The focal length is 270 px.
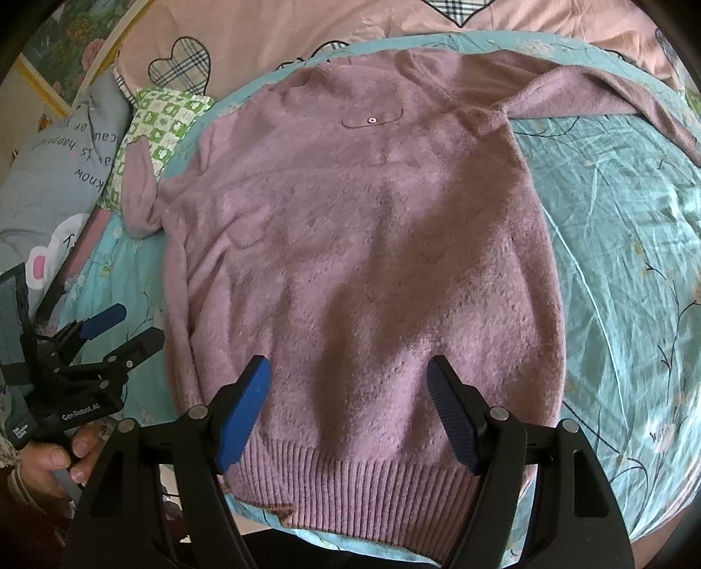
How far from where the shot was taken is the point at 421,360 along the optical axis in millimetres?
146

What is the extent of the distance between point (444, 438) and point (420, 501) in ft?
0.139

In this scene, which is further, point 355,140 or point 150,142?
point 150,142

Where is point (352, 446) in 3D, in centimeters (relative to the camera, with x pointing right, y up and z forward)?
(0.1, -9.1, 14.0)

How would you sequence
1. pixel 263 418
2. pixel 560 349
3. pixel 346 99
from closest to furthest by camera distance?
1. pixel 560 349
2. pixel 263 418
3. pixel 346 99

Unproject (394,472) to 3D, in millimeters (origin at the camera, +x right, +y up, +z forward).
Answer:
(26, -106, 131)

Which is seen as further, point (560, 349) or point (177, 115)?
point (177, 115)

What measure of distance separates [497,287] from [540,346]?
44mm

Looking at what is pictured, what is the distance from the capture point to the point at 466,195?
18.7cm

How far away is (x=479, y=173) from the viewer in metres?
0.192

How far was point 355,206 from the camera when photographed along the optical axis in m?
0.220

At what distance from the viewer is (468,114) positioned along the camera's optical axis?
0.725 ft

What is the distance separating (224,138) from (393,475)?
48.6 cm

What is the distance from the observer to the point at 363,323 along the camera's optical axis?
0.174m

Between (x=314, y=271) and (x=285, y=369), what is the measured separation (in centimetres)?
8.1

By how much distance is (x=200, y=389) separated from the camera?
6.81 inches

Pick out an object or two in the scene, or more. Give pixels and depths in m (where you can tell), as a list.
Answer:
- grey printed cushion [56, 166]
- sweater [364, 262]: 0.201 m

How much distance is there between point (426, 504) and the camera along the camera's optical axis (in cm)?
11.6
